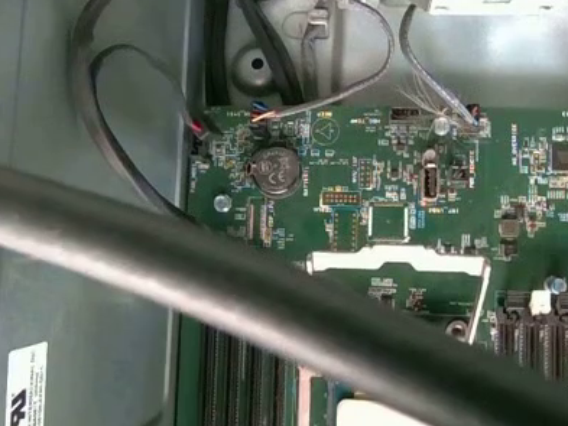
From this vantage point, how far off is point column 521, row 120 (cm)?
24.1
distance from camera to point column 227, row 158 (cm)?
25.8
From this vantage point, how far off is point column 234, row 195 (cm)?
25.6
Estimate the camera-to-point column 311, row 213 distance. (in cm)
25.0
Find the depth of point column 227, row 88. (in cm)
27.9
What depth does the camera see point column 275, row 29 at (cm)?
28.2
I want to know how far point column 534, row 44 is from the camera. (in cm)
25.8
